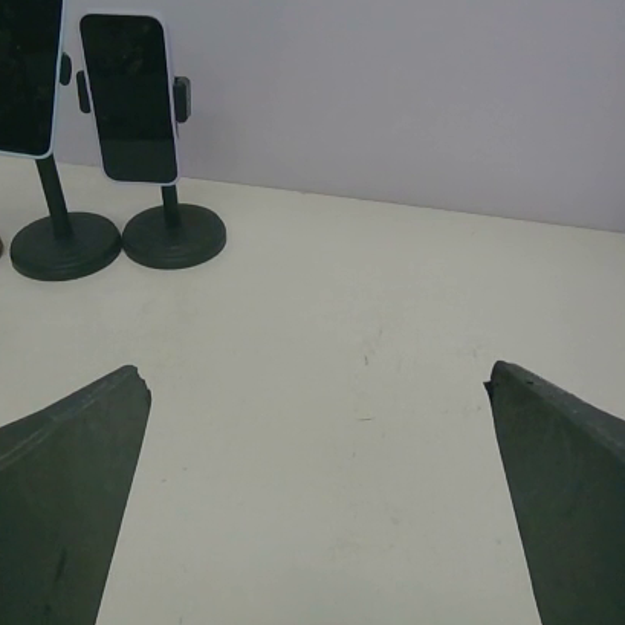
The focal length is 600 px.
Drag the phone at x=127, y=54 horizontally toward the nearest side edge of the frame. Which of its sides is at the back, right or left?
right

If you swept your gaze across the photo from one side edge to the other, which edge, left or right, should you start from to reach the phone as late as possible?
right

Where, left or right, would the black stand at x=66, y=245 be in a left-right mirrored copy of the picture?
right

